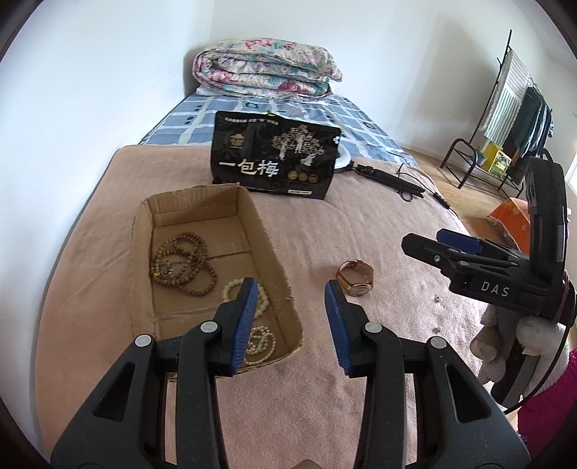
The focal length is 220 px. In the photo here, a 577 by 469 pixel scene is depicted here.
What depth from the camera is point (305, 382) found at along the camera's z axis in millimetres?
223

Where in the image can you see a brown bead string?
(187, 266)

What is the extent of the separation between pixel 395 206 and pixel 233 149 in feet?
1.272

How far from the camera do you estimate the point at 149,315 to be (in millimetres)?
219

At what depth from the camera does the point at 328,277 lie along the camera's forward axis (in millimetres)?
330

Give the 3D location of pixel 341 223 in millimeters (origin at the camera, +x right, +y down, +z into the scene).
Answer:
(101, -20, 416)

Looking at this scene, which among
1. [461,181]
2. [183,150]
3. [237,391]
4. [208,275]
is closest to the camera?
[237,391]

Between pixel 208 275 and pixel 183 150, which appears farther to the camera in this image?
pixel 183 150

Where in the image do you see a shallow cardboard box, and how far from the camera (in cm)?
[249,217], 32.9 cm

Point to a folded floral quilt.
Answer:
(265, 68)

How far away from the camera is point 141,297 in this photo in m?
0.215

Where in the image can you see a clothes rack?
(506, 119)

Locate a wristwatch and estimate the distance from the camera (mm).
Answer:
(356,277), 341 mm

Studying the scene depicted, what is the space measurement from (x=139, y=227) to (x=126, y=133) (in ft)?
1.343

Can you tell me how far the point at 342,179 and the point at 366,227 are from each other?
0.161 metres

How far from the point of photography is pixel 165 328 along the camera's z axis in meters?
0.228

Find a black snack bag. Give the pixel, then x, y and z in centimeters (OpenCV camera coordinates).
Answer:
(276, 159), at (-2.3, -13.9, 39.9)

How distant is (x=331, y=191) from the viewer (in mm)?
483

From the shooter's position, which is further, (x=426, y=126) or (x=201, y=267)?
(x=426, y=126)

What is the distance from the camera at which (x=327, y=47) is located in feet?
3.649

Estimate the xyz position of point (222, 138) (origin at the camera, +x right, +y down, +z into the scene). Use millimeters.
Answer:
(-118, -172, 366)

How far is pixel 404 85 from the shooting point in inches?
52.22

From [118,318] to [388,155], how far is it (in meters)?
0.892
